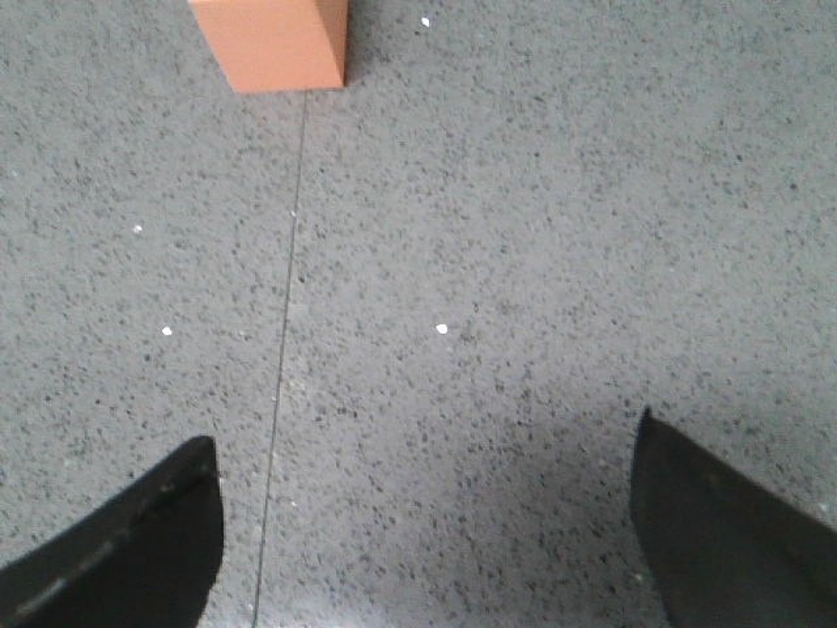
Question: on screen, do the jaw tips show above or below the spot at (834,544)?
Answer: The jaw tips appear above the spot at (834,544) in the photo.

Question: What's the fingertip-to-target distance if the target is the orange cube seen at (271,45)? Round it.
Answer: My estimate: 27 cm.

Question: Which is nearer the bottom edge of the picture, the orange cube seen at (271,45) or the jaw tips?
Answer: The jaw tips are nearer the bottom of the picture than the orange cube seen at (271,45).

